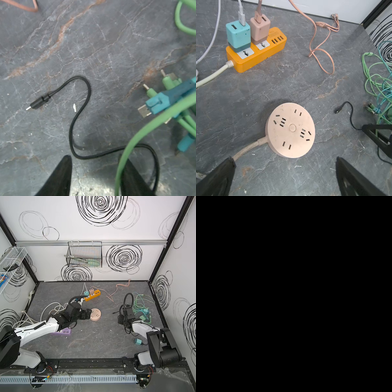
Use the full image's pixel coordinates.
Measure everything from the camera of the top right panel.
> How much left-right adjustment before the fingers are lined up with the orange power strip at column 258, row 53? Answer in centimetres.
Around 5.8 cm left.
